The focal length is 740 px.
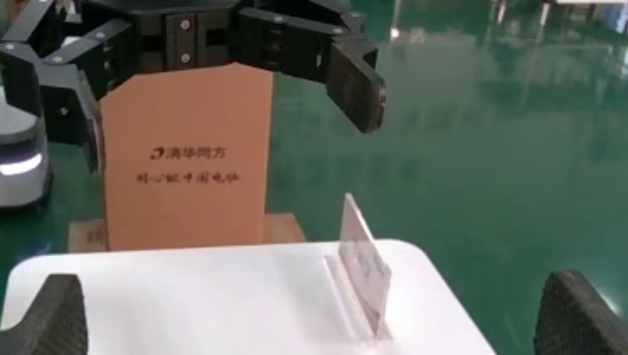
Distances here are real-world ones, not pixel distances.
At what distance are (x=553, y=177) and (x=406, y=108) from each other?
3.221 ft

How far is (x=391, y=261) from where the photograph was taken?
105.7cm

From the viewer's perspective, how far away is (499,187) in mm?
3340

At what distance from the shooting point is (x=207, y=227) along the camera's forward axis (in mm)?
2372

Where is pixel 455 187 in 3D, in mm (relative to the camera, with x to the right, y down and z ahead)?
(624, 52, 3331)

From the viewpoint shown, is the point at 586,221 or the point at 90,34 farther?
the point at 586,221

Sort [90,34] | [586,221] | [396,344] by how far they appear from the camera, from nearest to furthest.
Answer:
[90,34]
[396,344]
[586,221]

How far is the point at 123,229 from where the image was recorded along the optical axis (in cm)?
230.7

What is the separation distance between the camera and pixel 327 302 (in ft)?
3.157

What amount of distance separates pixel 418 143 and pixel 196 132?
173.9cm

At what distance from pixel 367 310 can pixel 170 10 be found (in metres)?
0.673

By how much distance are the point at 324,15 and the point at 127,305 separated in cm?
69.8

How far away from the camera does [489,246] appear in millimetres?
2905

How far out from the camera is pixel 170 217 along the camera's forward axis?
2330mm

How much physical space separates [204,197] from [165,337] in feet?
4.769

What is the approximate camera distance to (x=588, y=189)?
3.362 meters

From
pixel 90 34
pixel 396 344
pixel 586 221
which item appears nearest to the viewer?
pixel 90 34

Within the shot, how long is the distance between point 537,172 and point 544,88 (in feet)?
3.669

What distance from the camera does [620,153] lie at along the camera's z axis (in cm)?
367.5

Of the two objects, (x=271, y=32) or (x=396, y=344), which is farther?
(x=396, y=344)

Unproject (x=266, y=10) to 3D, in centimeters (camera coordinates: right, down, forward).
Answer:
(-2.3, -7.6, 35.0)

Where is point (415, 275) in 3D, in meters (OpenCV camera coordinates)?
(0.138, 0.136, 1.016)

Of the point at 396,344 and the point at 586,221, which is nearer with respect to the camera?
the point at 396,344
